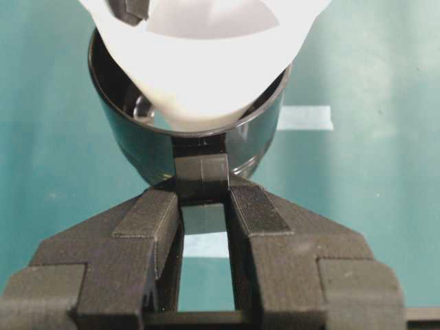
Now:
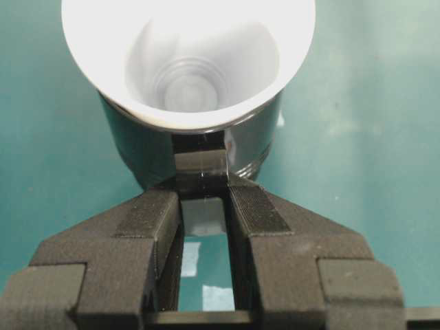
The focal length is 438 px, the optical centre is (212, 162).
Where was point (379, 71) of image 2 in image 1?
[419, 82]
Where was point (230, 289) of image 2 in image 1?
hidden
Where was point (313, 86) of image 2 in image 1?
[359, 94]
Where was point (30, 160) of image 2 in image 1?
[112, 154]
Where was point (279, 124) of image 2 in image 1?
[328, 128]
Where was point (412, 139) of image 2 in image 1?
out of view
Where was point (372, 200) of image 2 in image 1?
[408, 199]
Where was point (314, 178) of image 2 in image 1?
[358, 177]
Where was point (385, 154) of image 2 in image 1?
[422, 158]
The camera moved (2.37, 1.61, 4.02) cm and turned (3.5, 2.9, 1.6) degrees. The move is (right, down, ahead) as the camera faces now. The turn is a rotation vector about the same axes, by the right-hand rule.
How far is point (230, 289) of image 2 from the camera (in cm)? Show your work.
Same point in image 1: hidden, so can't triangulate
Depth ≈ 22.9 cm
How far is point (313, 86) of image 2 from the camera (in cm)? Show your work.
Same point in image 1: (359, 94)
Lens distortion: small
Without the rotation = (359, 94) rotated by (-3.5, -2.9, -1.6) degrees = (332, 118)
Parallax in y = 118 - 86 = 32 px
Pixels from centre = 118 - 162 = -44 px
Depth = (focal length * move down - pixels from centre * move ahead) / parallax = (438 * 1.61 - (-44) * 4.02) / 32 = (705.18 - (-176.88)) / 32 = 882.06 / 32 = 27.6 cm
